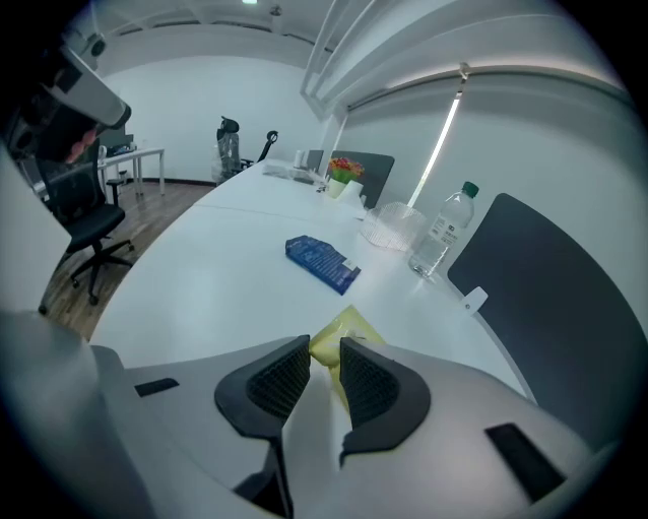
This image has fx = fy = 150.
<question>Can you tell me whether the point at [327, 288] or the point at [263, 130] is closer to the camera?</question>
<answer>point at [327, 288]</answer>
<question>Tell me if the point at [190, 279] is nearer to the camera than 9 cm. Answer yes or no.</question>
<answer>No.</answer>
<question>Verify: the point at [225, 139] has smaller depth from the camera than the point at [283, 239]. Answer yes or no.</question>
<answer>No.</answer>
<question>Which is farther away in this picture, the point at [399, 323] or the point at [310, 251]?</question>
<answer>point at [310, 251]</answer>
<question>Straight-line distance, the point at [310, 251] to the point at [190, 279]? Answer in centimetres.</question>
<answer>16</answer>
